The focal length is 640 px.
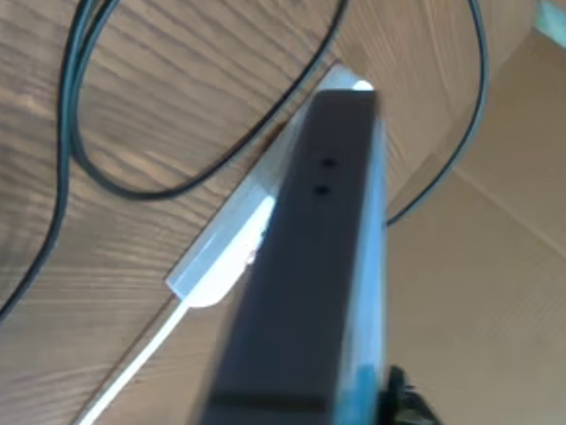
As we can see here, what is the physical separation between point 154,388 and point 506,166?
487 millimetres

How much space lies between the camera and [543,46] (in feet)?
2.584

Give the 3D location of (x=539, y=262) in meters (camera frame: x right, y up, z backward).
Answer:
(0.311, -0.061, -0.750)

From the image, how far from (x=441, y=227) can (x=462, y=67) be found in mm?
213

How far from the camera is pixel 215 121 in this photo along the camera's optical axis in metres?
0.381

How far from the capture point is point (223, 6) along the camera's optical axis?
0.317 metres

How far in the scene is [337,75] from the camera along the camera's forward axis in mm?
446

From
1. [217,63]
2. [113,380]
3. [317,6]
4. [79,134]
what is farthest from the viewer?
[113,380]

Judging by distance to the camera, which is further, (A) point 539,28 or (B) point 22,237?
(A) point 539,28

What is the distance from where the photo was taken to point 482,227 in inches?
30.65

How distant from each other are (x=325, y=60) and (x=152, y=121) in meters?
0.147

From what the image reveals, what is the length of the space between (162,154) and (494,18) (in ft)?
1.429

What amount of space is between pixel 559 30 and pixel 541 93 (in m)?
0.081

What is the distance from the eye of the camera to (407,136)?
68.6 cm

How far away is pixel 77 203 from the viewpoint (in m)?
0.338

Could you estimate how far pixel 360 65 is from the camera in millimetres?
481

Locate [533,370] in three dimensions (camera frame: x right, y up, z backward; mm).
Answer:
(296, -187, -735)

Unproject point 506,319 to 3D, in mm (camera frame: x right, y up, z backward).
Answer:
(270, -130, -754)

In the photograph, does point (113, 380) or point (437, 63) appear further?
point (437, 63)

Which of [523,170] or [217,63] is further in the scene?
[523,170]

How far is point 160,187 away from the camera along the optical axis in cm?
38.6

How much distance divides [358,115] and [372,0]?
33.7 centimetres

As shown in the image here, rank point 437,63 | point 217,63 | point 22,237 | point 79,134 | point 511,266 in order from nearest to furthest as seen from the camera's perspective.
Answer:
point 79,134
point 22,237
point 217,63
point 437,63
point 511,266
